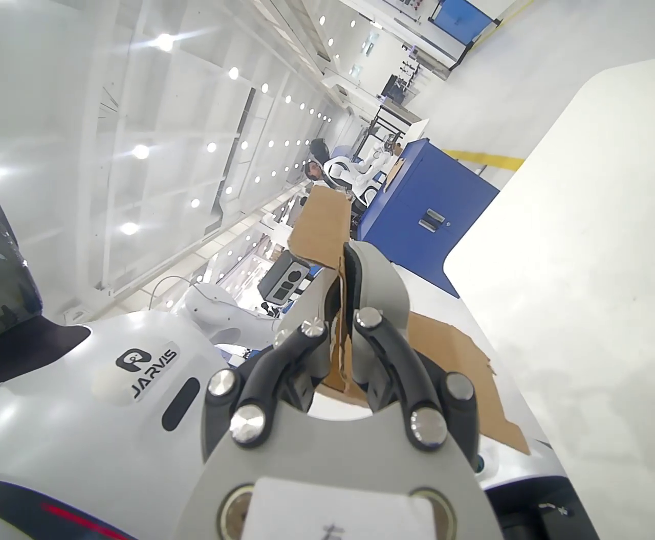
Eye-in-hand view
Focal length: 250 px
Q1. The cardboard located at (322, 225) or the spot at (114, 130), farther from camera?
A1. the spot at (114, 130)

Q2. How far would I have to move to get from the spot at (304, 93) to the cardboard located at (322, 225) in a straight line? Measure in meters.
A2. 7.82m

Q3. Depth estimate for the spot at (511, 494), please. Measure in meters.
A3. 0.55m

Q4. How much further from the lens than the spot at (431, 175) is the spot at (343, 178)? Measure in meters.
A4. 0.98m

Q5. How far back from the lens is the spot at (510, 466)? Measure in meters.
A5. 0.58m

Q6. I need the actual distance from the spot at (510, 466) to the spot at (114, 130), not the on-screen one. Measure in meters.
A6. 4.58m

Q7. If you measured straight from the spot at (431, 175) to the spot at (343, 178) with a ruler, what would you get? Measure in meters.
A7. 1.11m

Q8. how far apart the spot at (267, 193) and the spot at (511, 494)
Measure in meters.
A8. 6.99m

